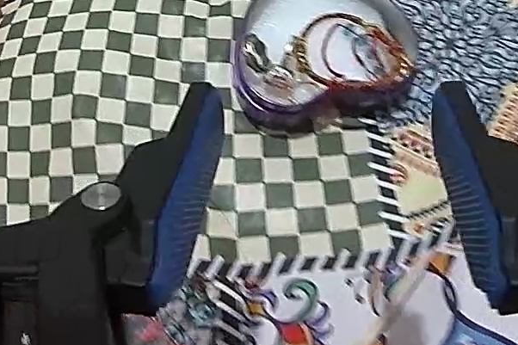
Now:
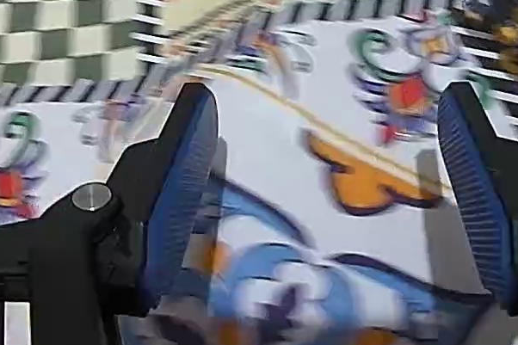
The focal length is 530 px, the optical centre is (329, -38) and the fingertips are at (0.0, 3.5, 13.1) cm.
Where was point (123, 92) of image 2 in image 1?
[380, 261]
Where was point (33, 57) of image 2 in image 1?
[296, 231]
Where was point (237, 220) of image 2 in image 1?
out of view
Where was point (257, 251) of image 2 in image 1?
out of view
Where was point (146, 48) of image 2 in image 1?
[392, 225]
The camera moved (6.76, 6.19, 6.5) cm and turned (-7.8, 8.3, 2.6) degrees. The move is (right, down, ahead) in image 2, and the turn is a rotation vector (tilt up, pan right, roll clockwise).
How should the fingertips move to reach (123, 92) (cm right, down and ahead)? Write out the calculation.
Same point in image 1: (380, 261)
Lens distortion: too large to triangulate
Depth ≈ 17.0 cm
Right of the camera ≈ -7.1 cm
Down from the camera ≈ 4.5 cm
From the fingertips = (right, down, depth) − fingertips = (-7.1, 4.5, 17.0) − (0.0, 3.5, 13.1) = (-7.1, 1.0, 3.9) cm
Between the fingers? no
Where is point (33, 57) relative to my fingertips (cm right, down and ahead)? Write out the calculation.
Same point in image 1: (296, 231)
Lens distortion: too large to triangulate
Depth ≈ 17.8 cm
Right of the camera ≈ -11.4 cm
Down from the camera ≈ 3.6 cm
From the fingertips = (right, down, depth) − fingertips = (-11.4, 3.6, 17.8) − (0.0, 3.5, 13.1) = (-11.4, 0.1, 4.7) cm
Between the fingers? no
